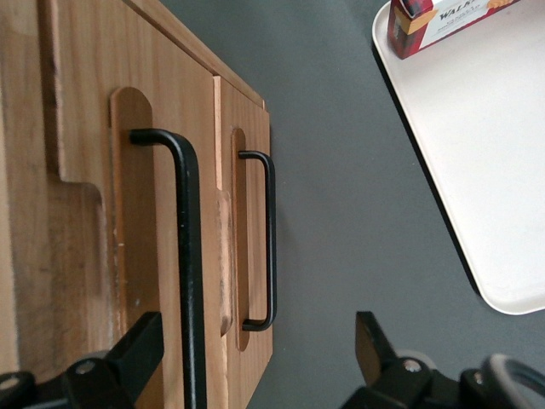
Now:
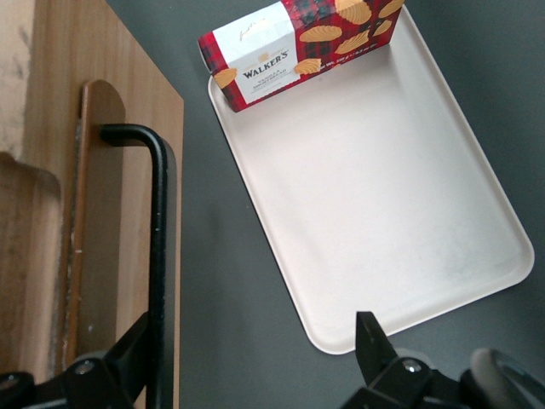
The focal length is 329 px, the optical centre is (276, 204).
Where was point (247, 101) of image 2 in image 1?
[421, 46]
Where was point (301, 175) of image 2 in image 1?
[478, 129]
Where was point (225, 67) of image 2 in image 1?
[429, 9]
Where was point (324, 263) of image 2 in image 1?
[501, 223]
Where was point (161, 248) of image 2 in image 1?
moved
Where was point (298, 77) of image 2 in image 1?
[485, 13]
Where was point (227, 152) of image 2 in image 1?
[392, 105]
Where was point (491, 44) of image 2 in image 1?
out of view
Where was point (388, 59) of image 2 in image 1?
out of view
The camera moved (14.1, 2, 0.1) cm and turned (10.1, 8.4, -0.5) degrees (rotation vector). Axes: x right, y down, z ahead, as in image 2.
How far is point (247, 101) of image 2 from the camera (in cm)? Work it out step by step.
Same point in image 1: (421, 46)
Lens distortion: small
Without the rotation = (421, 46) rotated by (-10.1, -8.4, 0.5) degrees = (360, 119)
Parallax in x = 360 - 247 = 113 px
Pixels from centre = 360 - 276 = 84 px
Depth = (focal length * move right - pixels from centre * move ahead) / parallax = (329 * 14.1 - 84 * 0.1) / 113 = (4638.9 - 8.4) / 113 = 4630.5 / 113 = 41.0 cm
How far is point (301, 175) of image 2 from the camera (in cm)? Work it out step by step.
Same point in image 1: (478, 129)
Lens distortion: small
Without the rotation = (478, 129) rotated by (-10.1, -8.4, 0.5) degrees = (413, 193)
Parallax in x = 413 - 301 = 112 px
Pixels from centre = 413 - 276 = 137 px
Depth = (focal length * move right - pixels from centre * move ahead) / parallax = (329 * 14.1 - 137 * 0.1) / 112 = (4638.9 - 13.7) / 112 = 4625.2 / 112 = 41.3 cm
